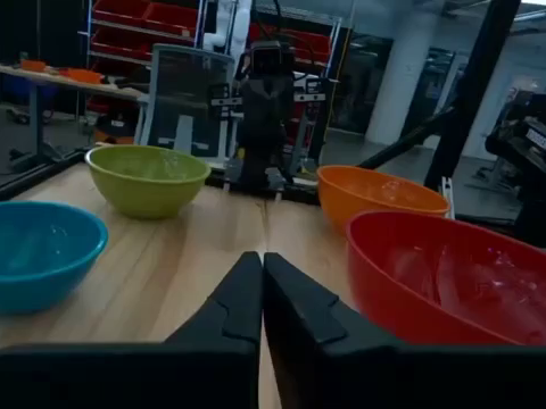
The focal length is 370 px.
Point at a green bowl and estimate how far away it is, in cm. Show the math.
Position in the image: (134, 180)
Endpoints: (94, 182), (204, 182)
Size in the image = 204 - 94 = 110 px
Actual size ≈ 15.6 cm
Distance = focal length × actual size / size in the image = 370 × 15.6 / 110 = 52.5 cm
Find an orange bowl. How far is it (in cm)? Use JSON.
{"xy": [372, 188], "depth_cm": 70.2}
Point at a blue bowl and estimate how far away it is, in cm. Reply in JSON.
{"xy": [8, 253], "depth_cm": 37.4}
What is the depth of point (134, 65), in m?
3.466
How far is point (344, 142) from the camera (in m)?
5.375
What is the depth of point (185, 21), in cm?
347.8
